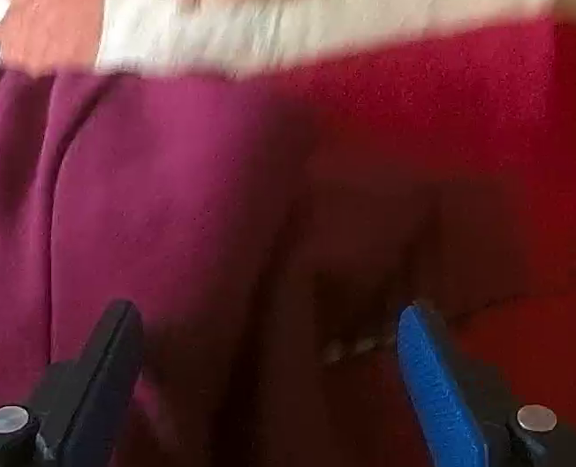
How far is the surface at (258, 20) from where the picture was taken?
Close to 254 mm.
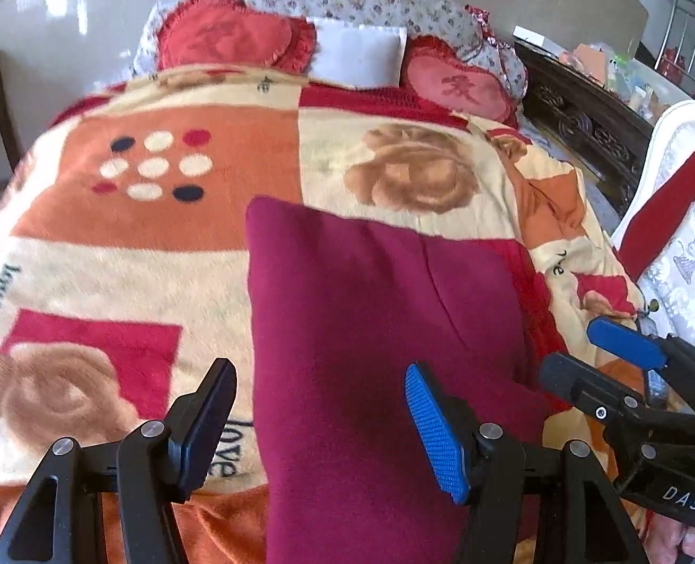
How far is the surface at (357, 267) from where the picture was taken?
Close to 215 mm.
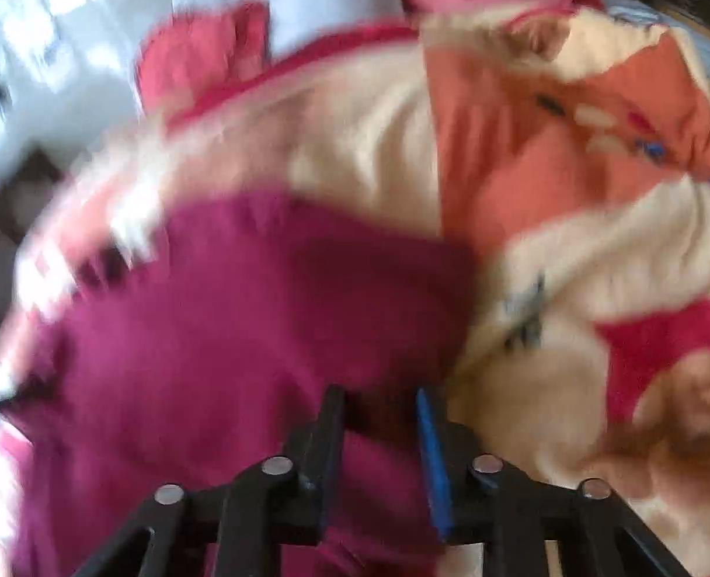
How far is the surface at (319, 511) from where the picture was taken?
Close to 64 mm.
